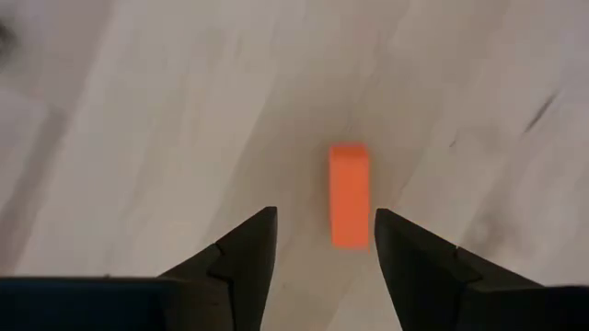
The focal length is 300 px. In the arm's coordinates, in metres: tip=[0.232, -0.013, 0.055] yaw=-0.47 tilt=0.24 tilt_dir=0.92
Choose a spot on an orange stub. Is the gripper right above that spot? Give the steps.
Orange stub: pixel (350, 192)
Going straight down, the gripper lands at: (310, 189)
Offset right in the image ≈ 0.021 m
Offset up in the image ≈ 0.000 m
Image right, in the arm's axes = (cos(yaw), sin(yaw)) = (cos(-0.47), sin(-0.47)) = (0.892, -0.453)
Image up, in the arm's axes = (-sin(yaw), cos(yaw)) = (0.453, 0.892)
Move = offset right × image right + offset up × image up = 0.021 × (0.892, -0.453) + 0.000 × (0.453, 0.892) = (0.019, -0.010) m
Goal = tip + move = (0.232, -0.013) + (0.019, -0.010) = (0.251, -0.023) m
Length of the move = √(0.019² + (-0.010)²) = 0.021 m
Lined up (within 0.02 m)? 0.021 ≥ 0.02, so no
